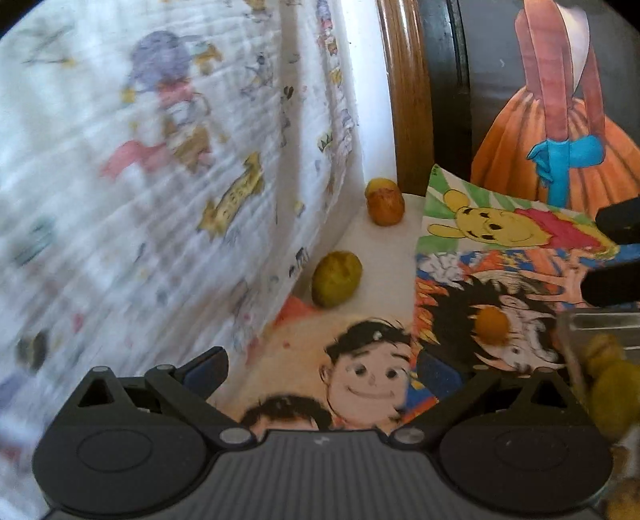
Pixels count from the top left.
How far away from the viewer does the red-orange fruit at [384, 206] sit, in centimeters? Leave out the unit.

46

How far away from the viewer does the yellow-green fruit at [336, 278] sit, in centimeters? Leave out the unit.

31

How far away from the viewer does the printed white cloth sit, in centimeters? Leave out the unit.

12

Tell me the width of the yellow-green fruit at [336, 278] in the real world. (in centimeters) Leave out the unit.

5

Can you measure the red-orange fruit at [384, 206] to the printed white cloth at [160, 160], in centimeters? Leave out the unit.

39

